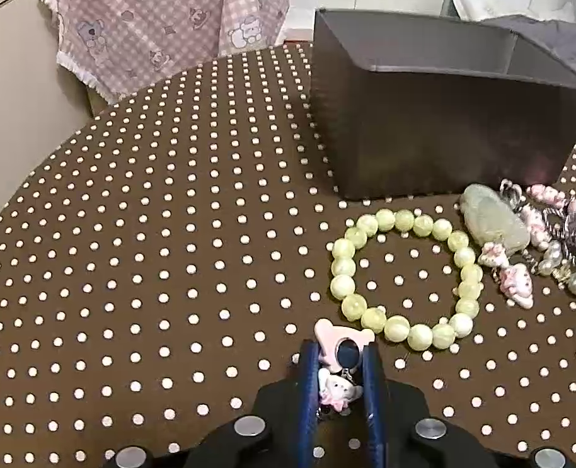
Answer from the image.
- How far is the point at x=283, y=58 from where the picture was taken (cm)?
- 29.8 centimetres
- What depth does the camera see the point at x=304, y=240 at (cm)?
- 17.0 centimetres
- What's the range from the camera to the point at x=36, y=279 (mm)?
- 152 millimetres
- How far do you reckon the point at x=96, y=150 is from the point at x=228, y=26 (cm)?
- 66.7 centimetres
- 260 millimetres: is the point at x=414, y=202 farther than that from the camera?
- no
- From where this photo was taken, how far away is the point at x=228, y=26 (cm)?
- 75.1 centimetres
